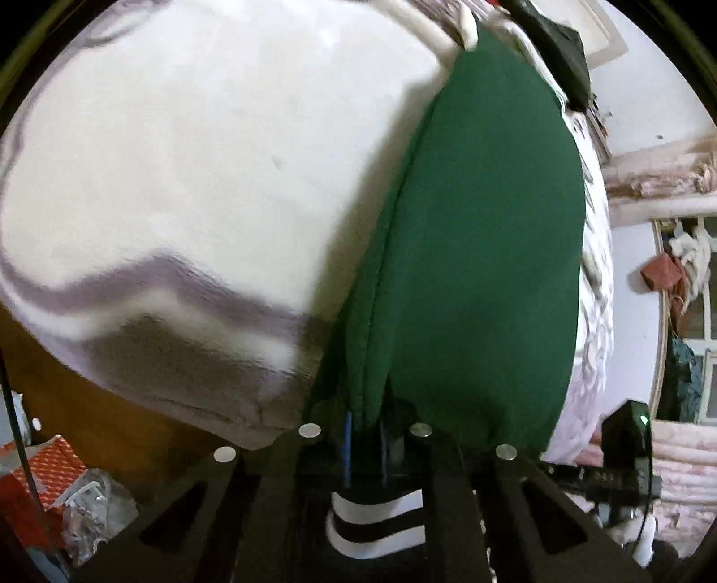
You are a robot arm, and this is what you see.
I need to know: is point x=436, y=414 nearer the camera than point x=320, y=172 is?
no
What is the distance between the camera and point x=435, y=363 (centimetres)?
~15.9 centimetres
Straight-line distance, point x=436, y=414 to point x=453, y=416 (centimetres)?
~1.7 centimetres
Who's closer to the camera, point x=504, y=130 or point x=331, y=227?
point x=331, y=227
